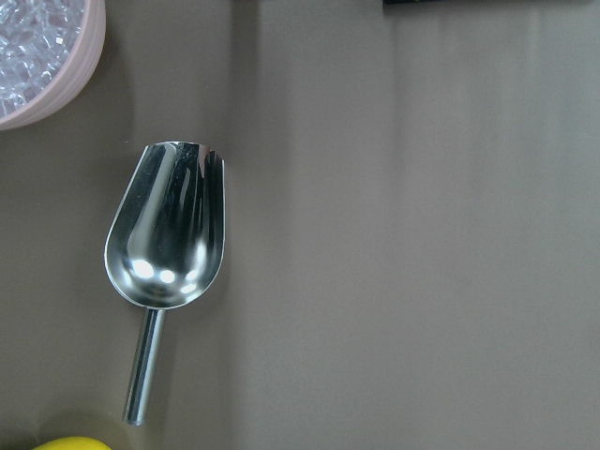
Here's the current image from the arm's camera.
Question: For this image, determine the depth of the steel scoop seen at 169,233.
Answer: approx. 36.8 centimeters

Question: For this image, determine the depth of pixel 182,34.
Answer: approx. 39.3 centimeters

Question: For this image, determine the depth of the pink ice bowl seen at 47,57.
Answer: approx. 34.6 centimeters

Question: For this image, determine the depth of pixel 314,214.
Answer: approx. 40.0 centimeters

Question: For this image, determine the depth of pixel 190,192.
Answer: approx. 38.0 centimeters

